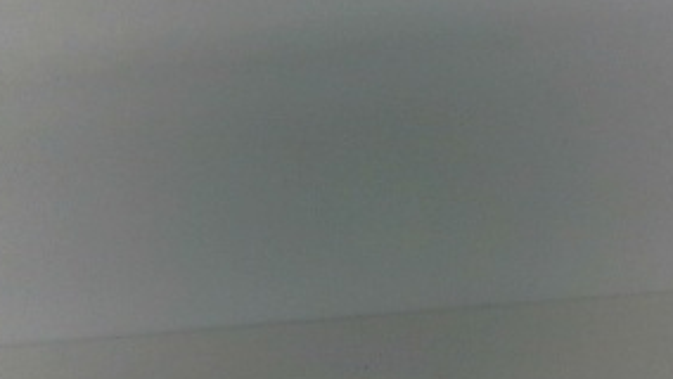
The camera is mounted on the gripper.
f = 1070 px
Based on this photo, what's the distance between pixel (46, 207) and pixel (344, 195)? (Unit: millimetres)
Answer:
184 millimetres.
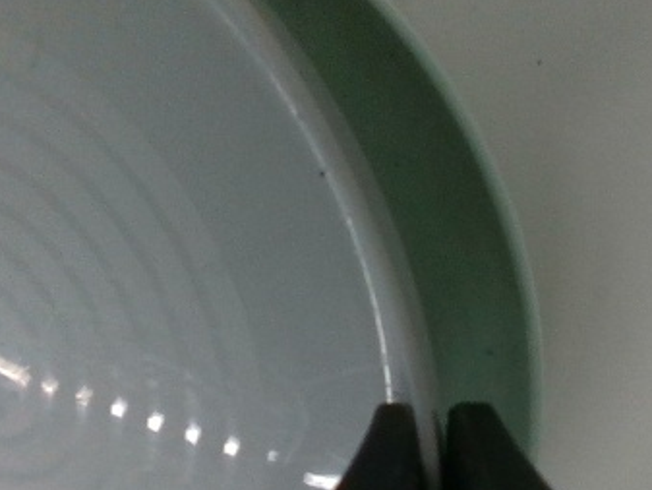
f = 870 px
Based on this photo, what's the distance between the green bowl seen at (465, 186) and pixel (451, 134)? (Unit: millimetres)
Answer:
10 millimetres.
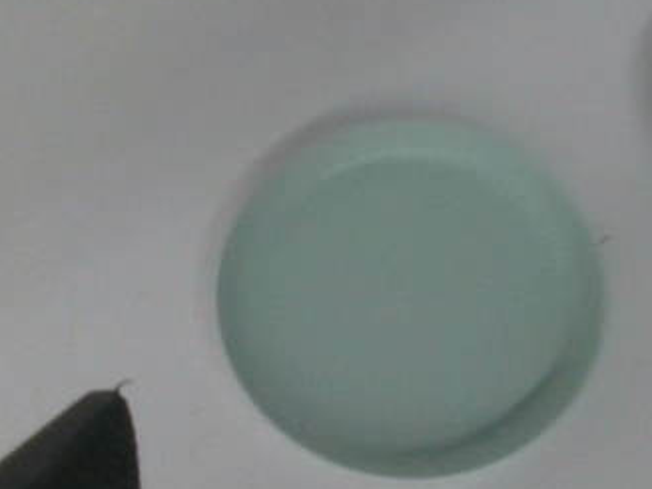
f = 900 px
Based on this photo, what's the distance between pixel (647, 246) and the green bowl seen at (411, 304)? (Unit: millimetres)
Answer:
130 millimetres.
